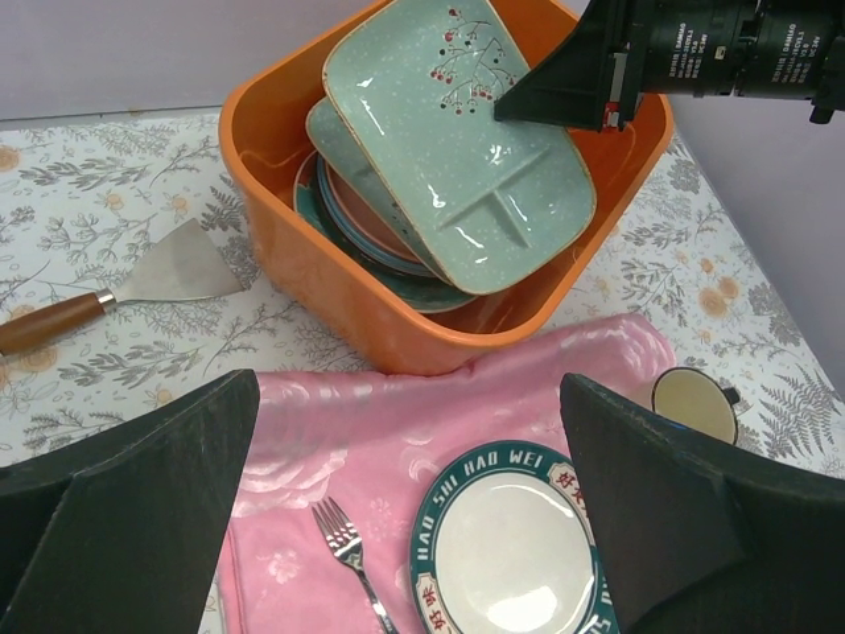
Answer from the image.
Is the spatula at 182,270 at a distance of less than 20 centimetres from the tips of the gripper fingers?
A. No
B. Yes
A

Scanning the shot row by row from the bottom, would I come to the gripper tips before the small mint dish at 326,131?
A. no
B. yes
B

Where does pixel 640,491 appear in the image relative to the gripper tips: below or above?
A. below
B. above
A

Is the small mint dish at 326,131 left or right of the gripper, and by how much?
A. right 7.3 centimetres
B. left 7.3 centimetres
B

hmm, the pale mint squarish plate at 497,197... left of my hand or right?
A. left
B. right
B

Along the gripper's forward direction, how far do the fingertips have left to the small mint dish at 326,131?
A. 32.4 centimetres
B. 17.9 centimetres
A

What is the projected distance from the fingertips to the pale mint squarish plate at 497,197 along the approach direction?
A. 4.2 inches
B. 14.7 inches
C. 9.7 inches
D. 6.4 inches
C

